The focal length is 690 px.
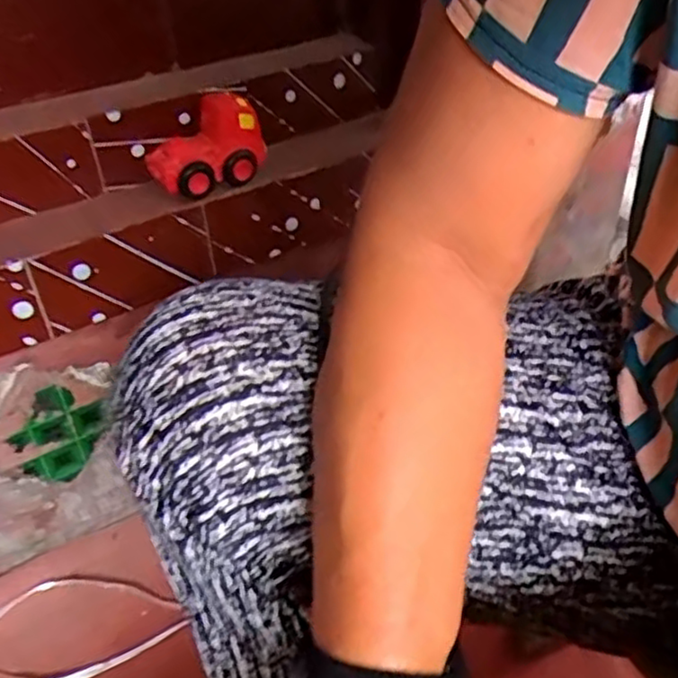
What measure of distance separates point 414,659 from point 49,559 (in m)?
0.63

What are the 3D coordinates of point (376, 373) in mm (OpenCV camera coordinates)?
(15, 14, 273)

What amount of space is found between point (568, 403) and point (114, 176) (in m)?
0.43

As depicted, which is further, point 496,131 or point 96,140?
point 96,140

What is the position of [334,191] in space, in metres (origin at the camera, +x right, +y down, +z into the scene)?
(-0.004, -0.143, 0.676)

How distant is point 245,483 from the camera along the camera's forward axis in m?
0.32

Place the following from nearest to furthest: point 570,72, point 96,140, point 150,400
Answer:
point 570,72, point 150,400, point 96,140

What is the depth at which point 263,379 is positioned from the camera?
32.2 centimetres

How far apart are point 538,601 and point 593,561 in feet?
0.11

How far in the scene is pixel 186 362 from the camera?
0.32 m

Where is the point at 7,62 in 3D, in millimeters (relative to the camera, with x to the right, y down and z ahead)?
(-285, -238, 598)

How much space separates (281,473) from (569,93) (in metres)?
0.20

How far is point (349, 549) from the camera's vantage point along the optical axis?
10.12 inches

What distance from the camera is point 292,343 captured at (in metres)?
0.33

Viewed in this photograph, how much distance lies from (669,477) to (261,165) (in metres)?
0.43

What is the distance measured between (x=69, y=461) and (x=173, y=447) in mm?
465

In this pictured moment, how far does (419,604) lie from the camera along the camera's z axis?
0.25 m

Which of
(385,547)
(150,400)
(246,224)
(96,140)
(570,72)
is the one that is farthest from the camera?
(246,224)

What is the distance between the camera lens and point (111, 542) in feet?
2.55

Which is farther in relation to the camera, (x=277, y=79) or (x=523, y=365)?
(x=277, y=79)

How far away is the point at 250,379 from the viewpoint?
0.32 m

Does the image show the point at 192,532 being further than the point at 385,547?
Yes

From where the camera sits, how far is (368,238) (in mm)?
285
